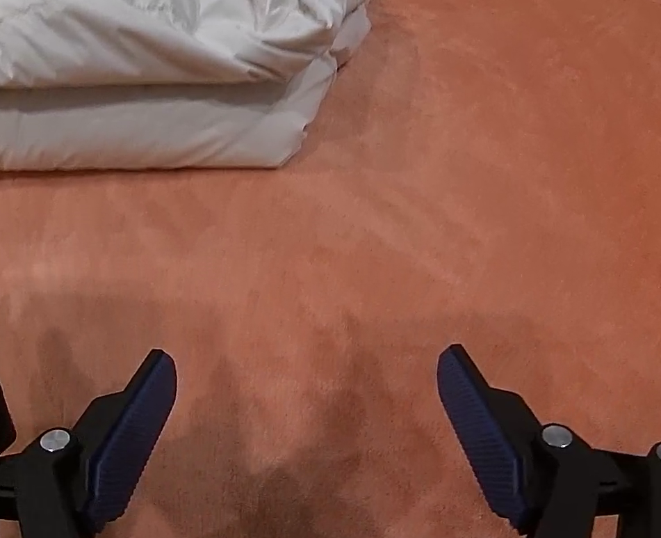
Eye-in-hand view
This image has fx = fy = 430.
1. Which one's nearer, the spot at pixel x=101, y=433 or the spot at pixel x=455, y=479? Tell me briefly.
Going with the spot at pixel x=101, y=433.
2. Could you estimate how far the spot at pixel x=500, y=268 is from the camera? (Unit: cm) Tell me briefly.
The spot at pixel x=500, y=268 sits about 20.0 centimeters away.
3. Range to the spot at pixel x=23, y=121? (Unit: cm) Tell me briefly.
The camera is 16.6 centimeters from the spot at pixel x=23, y=121.
4. What's the distance to the spot at pixel x=128, y=358 from the camera position? (Unit: cm) Tell me briefly.
The camera is 16.6 centimeters from the spot at pixel x=128, y=358.
5. If I drew a straight line from the spot at pixel x=500, y=268 to the spot at pixel x=128, y=358, how long would it be? (Unit: cm) Tell me briefly.
Straight line: 17.8 centimeters.
6. Quick one: depth of the spot at pixel x=469, y=233? (Unit: cm) Tell me briefly.
About 20.9 centimeters from the camera.
